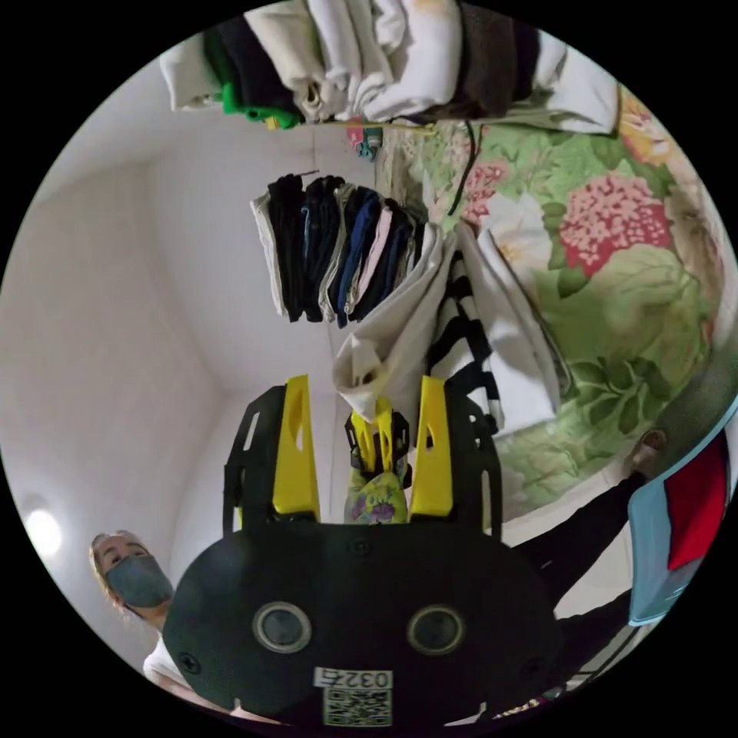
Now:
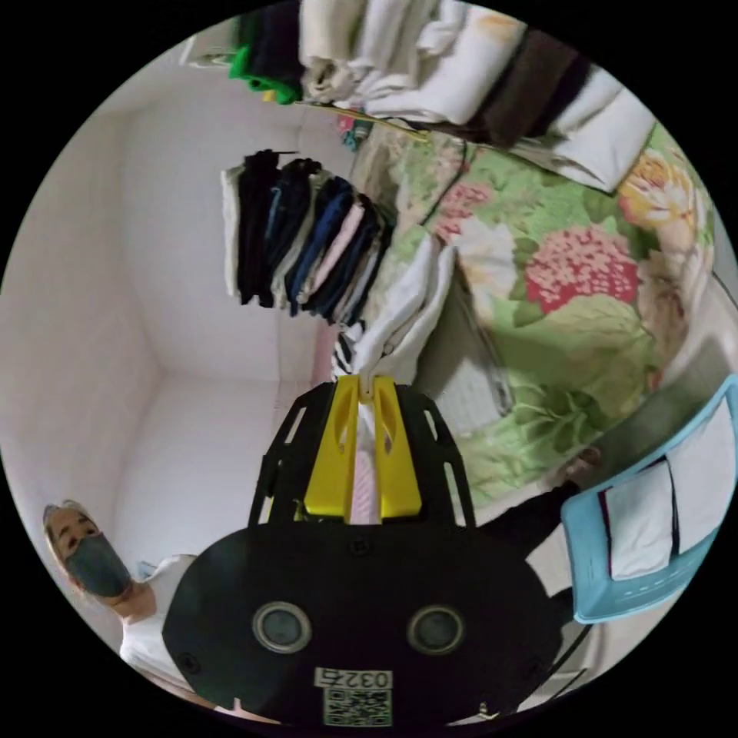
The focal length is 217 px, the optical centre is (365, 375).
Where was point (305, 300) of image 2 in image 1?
[351, 310]
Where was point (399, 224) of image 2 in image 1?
[429, 219]
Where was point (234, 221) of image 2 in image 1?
[271, 245]
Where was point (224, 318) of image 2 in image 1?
[278, 337]
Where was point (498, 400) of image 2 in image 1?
[557, 382]
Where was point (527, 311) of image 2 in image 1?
[570, 278]
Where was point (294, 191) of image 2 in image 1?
[323, 208]
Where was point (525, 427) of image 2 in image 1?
[587, 408]
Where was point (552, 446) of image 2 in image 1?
[617, 426]
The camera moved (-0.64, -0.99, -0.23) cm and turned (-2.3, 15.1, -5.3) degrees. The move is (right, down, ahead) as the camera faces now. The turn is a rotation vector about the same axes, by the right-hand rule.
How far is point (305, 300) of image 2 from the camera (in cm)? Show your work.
In image 1: (351, 310)
Lens distortion: small
Corrected for the turn = (351, 310) rotated by (2.3, -15.1, 5.3) degrees = (298, 293)
Disparity in x = 298 − 305 = -7 px, too small to triangulate
Depth by eye ≈ 50.7 cm
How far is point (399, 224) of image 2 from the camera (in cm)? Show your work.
In image 1: (429, 219)
Lens distortion: too large to triangulate
Depth by eye ≈ 34.0 cm
